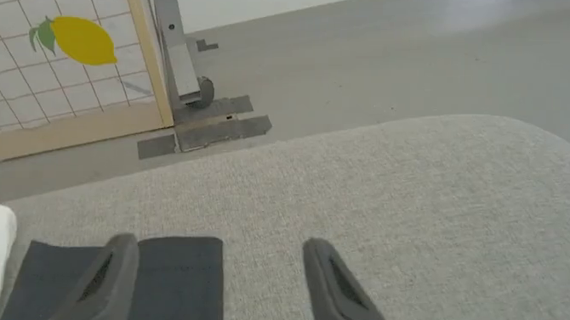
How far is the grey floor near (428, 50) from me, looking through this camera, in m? 0.955 m
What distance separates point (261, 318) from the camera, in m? 0.174 m
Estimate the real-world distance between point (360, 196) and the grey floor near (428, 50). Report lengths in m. 0.801 m
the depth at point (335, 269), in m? 0.097 m
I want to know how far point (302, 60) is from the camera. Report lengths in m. 0.938 m
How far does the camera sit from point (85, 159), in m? 0.740 m
